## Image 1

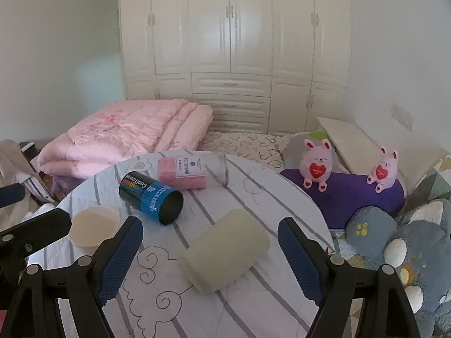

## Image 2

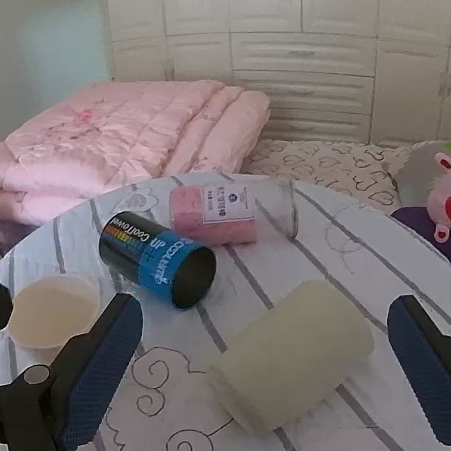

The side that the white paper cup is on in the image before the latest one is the left.
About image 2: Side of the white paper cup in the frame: left.
